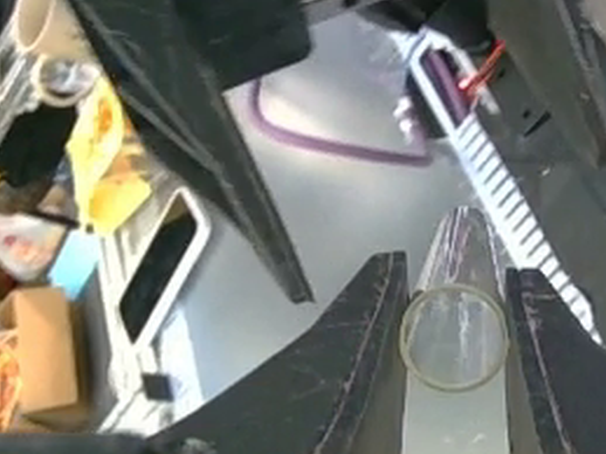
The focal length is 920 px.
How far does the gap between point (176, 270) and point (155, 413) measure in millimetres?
128

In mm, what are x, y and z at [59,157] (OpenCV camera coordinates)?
(-396, -118, 1614)

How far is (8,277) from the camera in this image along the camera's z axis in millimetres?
3688

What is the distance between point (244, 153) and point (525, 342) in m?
0.143

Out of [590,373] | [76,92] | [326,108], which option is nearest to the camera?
[590,373]

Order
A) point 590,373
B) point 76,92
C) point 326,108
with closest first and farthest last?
point 590,373
point 326,108
point 76,92

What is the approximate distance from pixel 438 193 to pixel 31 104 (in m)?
0.987

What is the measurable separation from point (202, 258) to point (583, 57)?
0.651 metres

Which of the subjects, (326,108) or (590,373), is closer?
(590,373)

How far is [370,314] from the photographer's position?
11.3cm

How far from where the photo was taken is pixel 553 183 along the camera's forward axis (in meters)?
0.534

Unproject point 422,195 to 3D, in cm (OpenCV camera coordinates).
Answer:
(8.4, -2.2, 63.6)

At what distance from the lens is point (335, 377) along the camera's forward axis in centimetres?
9.4

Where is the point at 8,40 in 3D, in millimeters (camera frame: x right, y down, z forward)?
(-442, -287, 1483)

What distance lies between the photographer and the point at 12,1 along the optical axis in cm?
155.3

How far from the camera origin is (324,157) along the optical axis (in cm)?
74.5

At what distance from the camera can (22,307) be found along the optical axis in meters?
3.079

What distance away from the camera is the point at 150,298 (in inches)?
35.87

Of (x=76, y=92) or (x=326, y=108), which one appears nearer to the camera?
(x=326, y=108)

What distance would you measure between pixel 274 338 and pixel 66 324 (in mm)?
2504

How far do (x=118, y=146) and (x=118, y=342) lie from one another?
0.632ft

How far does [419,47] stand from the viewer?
26.29 inches
